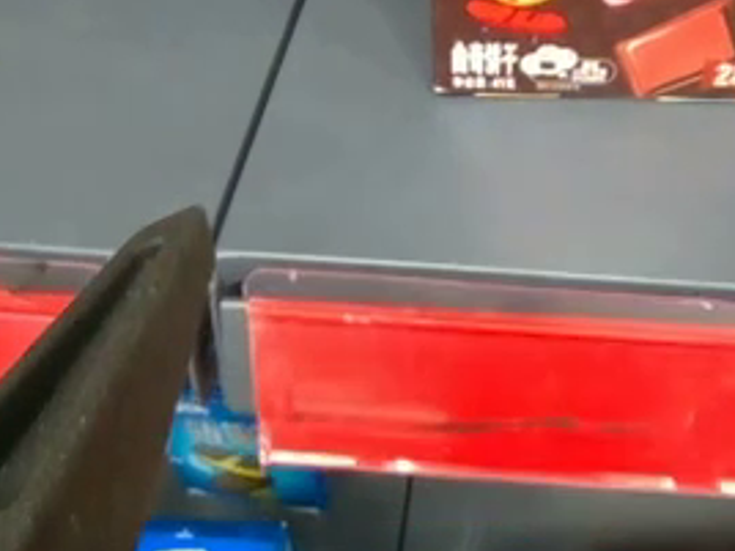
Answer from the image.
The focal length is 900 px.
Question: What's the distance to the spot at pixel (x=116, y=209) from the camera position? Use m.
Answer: The spot at pixel (x=116, y=209) sits about 0.219 m away.

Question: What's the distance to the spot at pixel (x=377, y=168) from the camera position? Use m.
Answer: The spot at pixel (x=377, y=168) sits about 0.218 m away.

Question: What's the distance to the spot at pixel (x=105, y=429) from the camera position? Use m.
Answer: The spot at pixel (x=105, y=429) sits about 0.092 m away.

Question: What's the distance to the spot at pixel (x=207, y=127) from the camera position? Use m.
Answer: The spot at pixel (x=207, y=127) sits about 0.234 m away.

